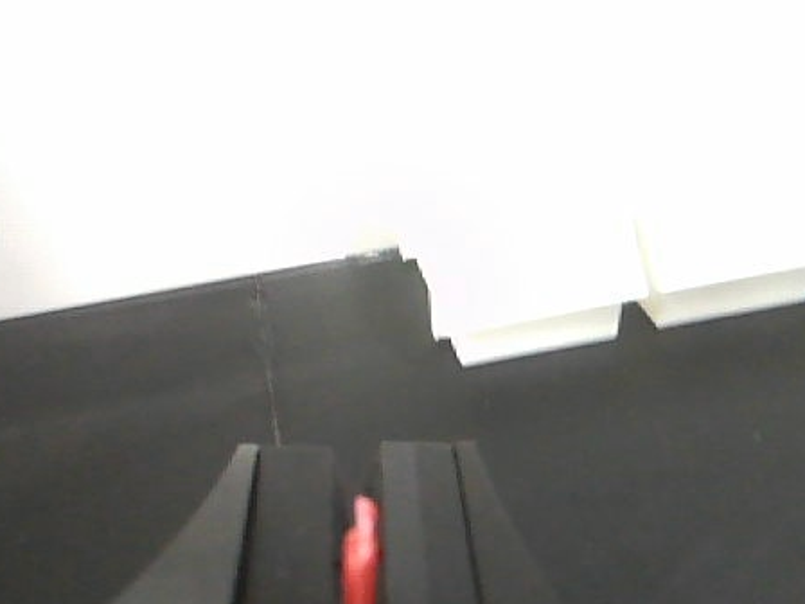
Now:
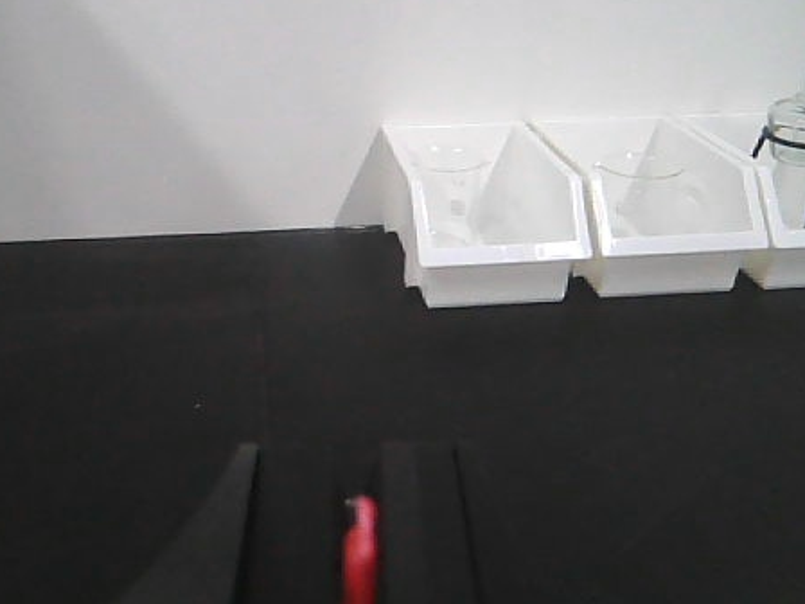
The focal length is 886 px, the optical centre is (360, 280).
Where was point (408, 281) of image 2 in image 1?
[436, 331]
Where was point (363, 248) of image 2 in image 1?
[381, 285]
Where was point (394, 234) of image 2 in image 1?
[414, 263]
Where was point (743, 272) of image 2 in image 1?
out of view
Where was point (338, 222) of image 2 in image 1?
[349, 251]
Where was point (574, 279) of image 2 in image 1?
[626, 307]
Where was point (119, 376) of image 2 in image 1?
[122, 509]
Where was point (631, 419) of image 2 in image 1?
[719, 513]
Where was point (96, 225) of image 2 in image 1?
[79, 291]
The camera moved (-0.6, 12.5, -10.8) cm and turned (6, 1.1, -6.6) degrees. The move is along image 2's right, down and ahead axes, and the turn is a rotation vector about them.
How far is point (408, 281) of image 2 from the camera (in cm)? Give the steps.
Same point in image 1: (436, 331)
Lens distortion: small
With the camera's turn undone = (436, 331) rotated by (-6, -1.1, 6.6) degrees = (408, 432)
Disparity in y = 432 - 281 = 151 px
Pixels from centre = 432 - 280 = 152 px
Depth = (focal length * move down - pixels from centre * move ahead) / disparity = (886 * 12.5 - 152 * (-10.8)) / 151 = (11075 - (-1641.6)) / 151 = 12716.6 / 151 = 84.2 cm
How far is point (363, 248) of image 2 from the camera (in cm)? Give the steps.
Same point in image 1: (381, 285)
Lens distortion: small
With the camera's turn undone = (381, 285) rotated by (-6, -1.1, 6.6) degrees = (358, 379)
Disparity in y = 379 - 248 = 131 px
Pixels from centre = 379 - 280 = 99 px
Depth = (focal length * move down - pixels from centre * move ahead) / disparity = (886 * 12.5 - 99 * (-10.8)) / 131 = (11075 - (-1069.2)) / 131 = 12144.2 / 131 = 92.7 cm
